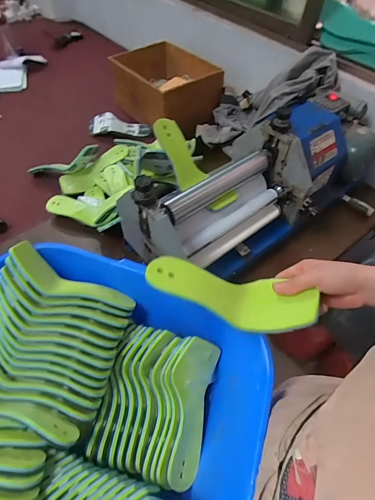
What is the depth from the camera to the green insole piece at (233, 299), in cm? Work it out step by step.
Edge pixels: (145, 279), (318, 316)
Real size across the view: about 23.2 cm
Size in pixels = sqrt((318 - 145)^2 + (316 - 279)^2) = 177 px
Focal length: about 310 px
Depth = focal length * real size / size in pixels = 310 * 23.2 / 177 = 40.6 cm
